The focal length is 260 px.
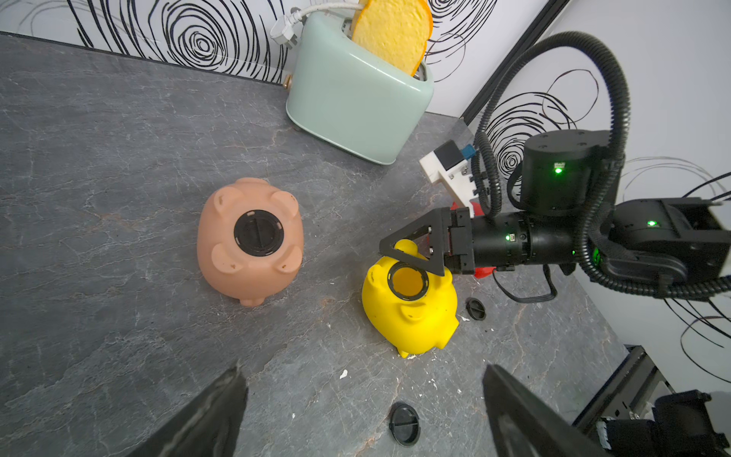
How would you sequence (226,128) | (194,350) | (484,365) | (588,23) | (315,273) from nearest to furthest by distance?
1. (194,350)
2. (315,273)
3. (484,365)
4. (226,128)
5. (588,23)

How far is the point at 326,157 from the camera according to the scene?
1.556ft

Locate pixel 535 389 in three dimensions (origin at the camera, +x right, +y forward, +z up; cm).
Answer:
(26.9, 39.8, -23.1)

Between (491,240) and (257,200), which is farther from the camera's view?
(491,240)

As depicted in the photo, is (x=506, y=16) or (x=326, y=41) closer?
(x=326, y=41)

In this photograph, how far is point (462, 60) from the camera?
0.695 metres

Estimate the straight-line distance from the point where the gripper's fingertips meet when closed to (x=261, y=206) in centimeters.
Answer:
19.7

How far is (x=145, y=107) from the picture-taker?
37.0cm

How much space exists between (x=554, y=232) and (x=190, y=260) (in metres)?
0.387

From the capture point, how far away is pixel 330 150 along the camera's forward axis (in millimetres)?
488

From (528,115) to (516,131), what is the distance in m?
0.046

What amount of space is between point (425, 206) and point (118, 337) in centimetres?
47.1

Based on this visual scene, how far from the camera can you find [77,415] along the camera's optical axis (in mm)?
201

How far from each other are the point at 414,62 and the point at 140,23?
44.9 centimetres

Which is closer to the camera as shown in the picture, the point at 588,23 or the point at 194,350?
the point at 194,350

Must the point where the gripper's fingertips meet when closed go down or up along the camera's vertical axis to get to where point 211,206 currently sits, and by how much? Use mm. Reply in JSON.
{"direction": "up", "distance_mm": 70}

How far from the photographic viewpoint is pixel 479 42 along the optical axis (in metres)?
0.667

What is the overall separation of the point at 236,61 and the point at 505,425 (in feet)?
2.094

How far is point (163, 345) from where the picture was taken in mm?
244

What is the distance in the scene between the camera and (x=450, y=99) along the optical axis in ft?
2.586

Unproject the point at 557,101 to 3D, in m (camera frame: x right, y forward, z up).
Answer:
(0.507, 0.664, 0.316)

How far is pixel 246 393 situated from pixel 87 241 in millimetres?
293

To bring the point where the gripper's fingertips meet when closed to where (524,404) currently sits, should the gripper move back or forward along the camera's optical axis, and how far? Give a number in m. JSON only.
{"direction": "back", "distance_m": 0.023}

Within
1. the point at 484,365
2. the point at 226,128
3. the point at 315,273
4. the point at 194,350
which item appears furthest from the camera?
the point at 226,128

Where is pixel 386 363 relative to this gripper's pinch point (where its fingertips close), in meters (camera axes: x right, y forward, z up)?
(0.029, 0.229, -0.106)

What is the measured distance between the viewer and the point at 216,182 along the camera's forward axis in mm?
355

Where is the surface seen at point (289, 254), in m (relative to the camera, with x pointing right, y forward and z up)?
(-0.069, 0.240, -0.021)
